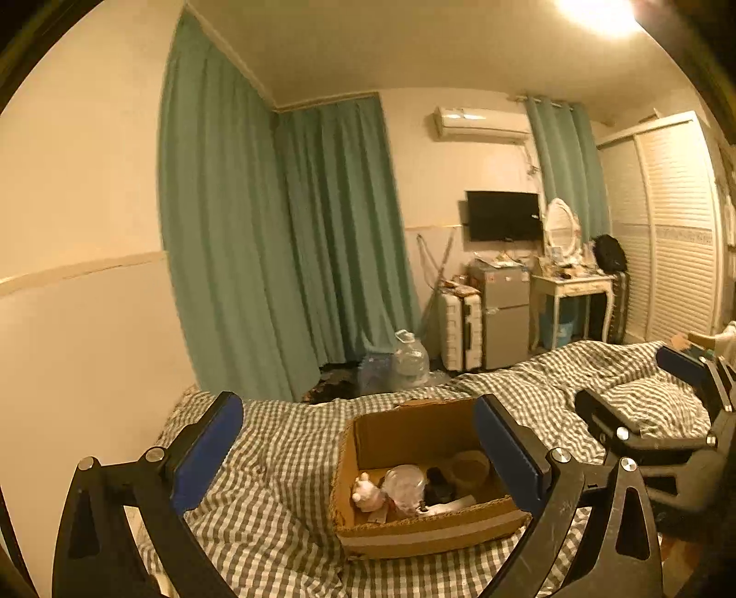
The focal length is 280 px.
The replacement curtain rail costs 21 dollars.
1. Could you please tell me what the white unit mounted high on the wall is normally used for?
It is an air conditioner, normally used to cool or heat a room.
2. So is pixel (321, 330) further from the camera than 5.1 m, would you say? Write 1 for yes and 0 for no.
0
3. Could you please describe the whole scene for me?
An open cardboard box holding a few small items sits on a bed with a checked cover, with dark gripper jaws in the foreground. Behind the bed are long green curtains, a suitcase, a small fridge, a wall-mounted screen and a white dressing table. A white wardrobe with slatted doors stands on the right.
4. What's the depth of the white suitcase at (460, 331) in this frame in m? Leave out the unit.
1.99
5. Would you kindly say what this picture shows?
It shows a bedroom seen from a gripper's camera, with an open box of small items on the bed.
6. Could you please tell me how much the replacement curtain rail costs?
It costs 21 dollars.
